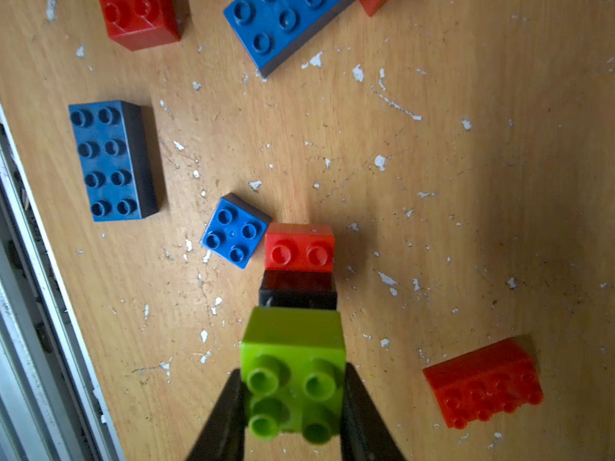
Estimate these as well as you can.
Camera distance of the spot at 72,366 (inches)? Roughly 8.8 inches
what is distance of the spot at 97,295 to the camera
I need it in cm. Roughly 18.8 centimeters
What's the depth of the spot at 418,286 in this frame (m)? Roughly 0.192 meters
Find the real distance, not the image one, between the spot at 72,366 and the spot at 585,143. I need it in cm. Roughly 40.2 centimeters
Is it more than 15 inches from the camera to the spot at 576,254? No
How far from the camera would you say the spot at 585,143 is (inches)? Roughly 6.8 inches
